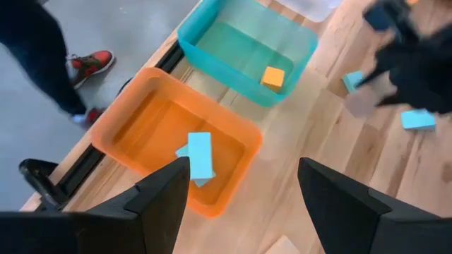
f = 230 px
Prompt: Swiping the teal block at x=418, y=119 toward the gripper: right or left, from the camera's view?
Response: Left.

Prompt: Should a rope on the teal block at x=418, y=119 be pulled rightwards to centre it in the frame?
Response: No.

